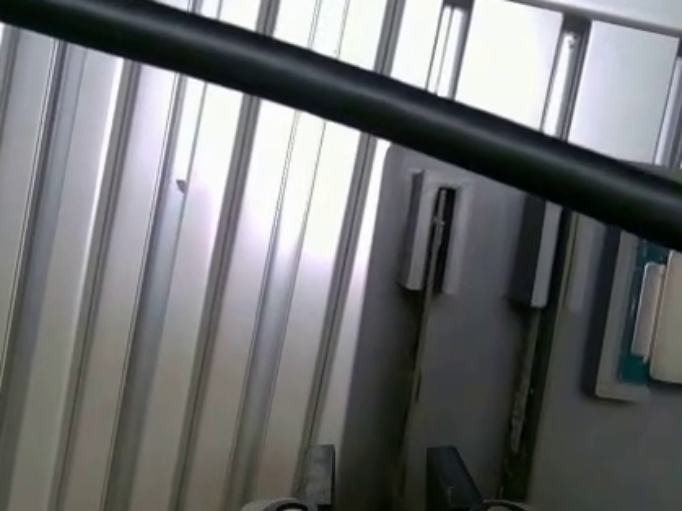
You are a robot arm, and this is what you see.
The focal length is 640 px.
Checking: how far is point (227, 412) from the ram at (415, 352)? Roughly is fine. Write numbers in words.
sixty-six millimetres
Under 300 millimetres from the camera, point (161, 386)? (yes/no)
yes
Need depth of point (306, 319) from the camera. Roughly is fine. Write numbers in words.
two hundred twelve millimetres
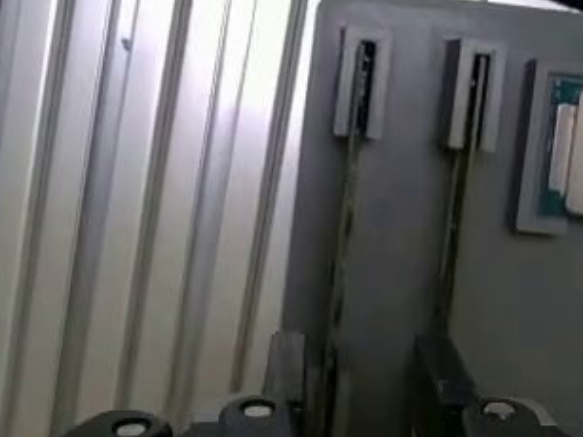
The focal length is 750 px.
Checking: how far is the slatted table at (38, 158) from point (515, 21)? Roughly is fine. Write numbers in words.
one hundred seventy-one millimetres
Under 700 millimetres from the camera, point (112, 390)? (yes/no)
yes
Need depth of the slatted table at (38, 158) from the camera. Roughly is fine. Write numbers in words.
two hundred sixty-three millimetres
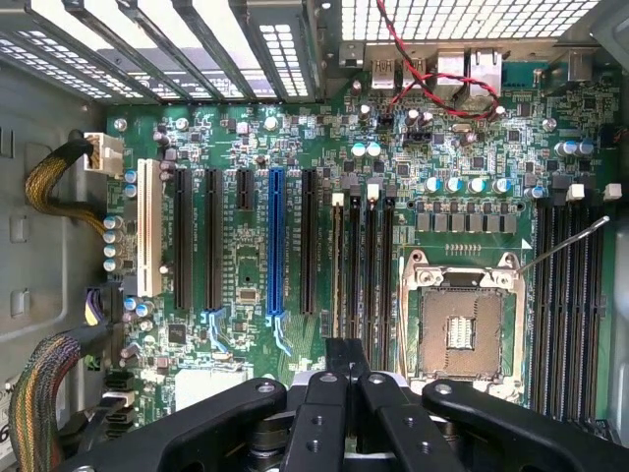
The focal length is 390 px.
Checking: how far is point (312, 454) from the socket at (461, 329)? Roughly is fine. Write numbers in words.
one hundred ninety-four millimetres
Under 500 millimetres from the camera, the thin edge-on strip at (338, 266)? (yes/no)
yes
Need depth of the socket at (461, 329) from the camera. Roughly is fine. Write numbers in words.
two hundred forty-two millimetres
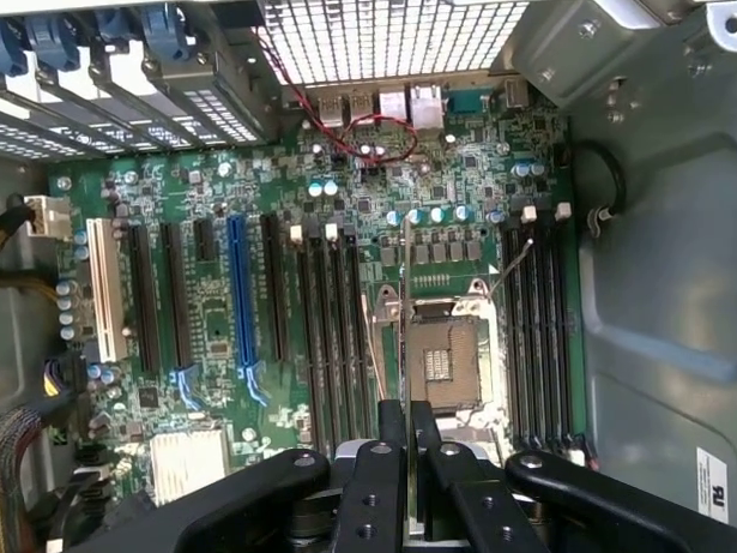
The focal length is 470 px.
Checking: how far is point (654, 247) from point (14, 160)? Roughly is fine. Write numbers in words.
three hundred fifty millimetres
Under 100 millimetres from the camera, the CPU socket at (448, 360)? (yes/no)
no
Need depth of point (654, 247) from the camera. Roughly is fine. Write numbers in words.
two hundred sixteen millimetres
